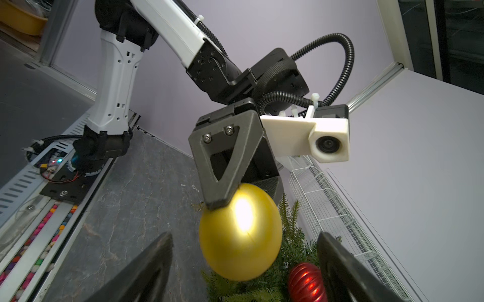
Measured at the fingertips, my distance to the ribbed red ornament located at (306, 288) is 8 in.
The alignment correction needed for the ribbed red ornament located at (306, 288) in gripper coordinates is 3 in to the right and 7 in down.
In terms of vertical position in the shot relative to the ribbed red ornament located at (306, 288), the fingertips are further up.
